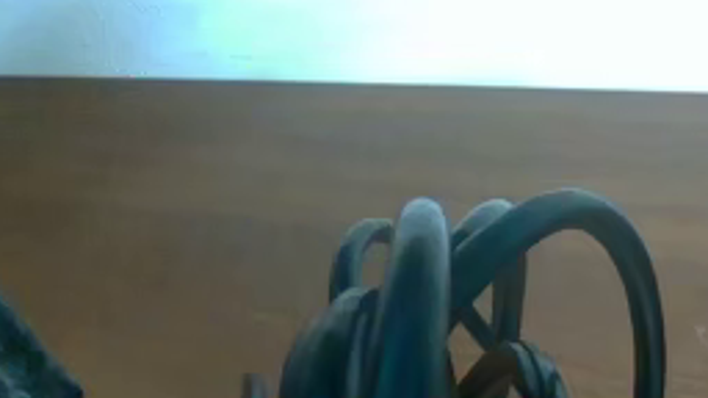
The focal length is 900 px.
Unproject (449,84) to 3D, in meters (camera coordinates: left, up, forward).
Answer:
(-0.074, 0.088, 0.710)

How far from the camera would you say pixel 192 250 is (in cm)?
66.7

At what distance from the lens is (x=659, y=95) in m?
0.637

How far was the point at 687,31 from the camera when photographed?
23.58 inches

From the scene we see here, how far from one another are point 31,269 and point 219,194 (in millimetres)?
162

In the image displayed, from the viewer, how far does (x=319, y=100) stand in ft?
2.446

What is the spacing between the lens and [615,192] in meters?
0.588

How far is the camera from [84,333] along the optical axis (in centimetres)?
63.9

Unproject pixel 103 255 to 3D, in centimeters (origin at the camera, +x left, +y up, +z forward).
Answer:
(19.4, -4.5, 69.1)

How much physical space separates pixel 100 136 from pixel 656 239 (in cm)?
48.8

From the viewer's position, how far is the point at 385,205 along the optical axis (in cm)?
63.8

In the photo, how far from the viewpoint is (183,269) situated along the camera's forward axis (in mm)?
655

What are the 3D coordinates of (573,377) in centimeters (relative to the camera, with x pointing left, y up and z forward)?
(-12.3, -10.1, 50.2)

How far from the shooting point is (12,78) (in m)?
0.923
